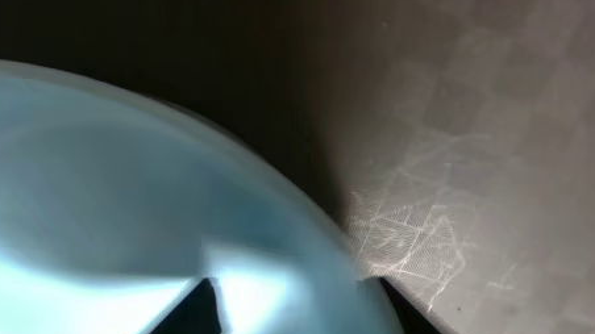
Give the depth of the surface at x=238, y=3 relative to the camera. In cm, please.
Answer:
~8.9cm.
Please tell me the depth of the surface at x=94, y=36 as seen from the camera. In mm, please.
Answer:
~90mm.
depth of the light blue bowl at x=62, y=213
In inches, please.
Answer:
~3.8in.
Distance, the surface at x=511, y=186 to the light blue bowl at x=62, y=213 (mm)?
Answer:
~109mm.
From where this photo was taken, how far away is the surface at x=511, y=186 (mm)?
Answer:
~109mm.
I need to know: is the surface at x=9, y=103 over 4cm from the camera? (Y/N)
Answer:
Y.
